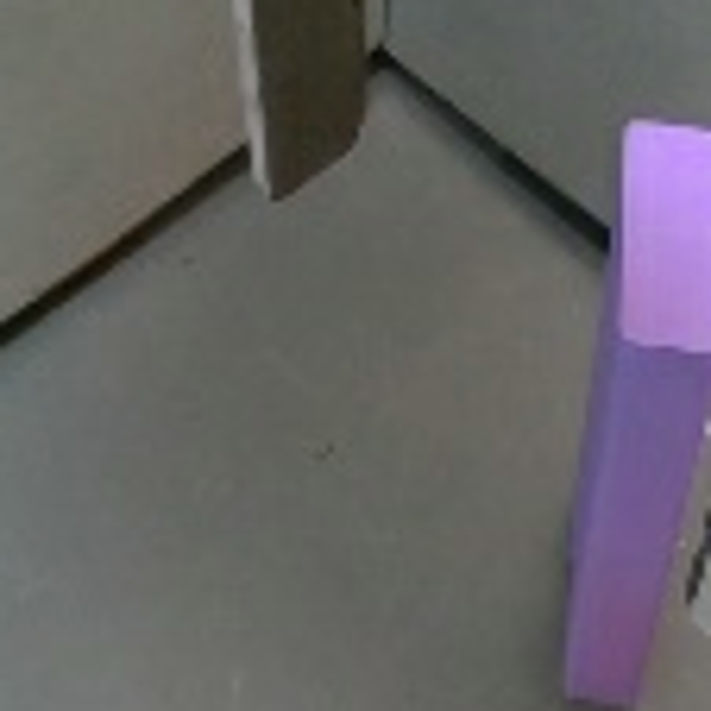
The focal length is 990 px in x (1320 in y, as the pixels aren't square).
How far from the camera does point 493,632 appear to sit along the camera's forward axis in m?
0.268

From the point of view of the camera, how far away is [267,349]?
332 mm

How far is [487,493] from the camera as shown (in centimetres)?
29.4

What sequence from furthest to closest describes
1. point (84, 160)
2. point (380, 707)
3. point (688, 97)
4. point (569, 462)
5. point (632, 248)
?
point (84, 160)
point (688, 97)
point (569, 462)
point (380, 707)
point (632, 248)

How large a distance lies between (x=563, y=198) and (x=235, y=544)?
159 mm

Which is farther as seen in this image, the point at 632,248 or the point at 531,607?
the point at 531,607

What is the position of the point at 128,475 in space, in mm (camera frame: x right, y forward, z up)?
(-69, 306, -28)

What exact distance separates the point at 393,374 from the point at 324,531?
52mm

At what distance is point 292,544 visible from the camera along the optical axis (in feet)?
0.945

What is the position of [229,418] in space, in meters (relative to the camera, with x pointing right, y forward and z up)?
(-0.039, 0.316, -0.016)

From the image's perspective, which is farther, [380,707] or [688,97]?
[688,97]

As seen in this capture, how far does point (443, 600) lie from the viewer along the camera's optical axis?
27.4 centimetres

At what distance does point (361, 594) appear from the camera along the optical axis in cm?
27.8

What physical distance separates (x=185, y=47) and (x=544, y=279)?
0.473 feet

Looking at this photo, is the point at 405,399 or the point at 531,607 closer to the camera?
the point at 531,607

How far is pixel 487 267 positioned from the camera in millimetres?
348

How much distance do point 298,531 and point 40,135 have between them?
0.141 metres

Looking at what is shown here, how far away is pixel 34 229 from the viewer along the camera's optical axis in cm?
34.5

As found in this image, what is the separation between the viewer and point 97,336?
1.113 feet

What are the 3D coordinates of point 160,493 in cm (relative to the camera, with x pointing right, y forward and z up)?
(-5.8, 30.1, -3.2)

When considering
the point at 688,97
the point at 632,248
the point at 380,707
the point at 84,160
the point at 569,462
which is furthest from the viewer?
the point at 84,160

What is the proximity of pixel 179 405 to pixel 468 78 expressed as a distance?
0.149 meters

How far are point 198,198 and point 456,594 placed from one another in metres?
0.161
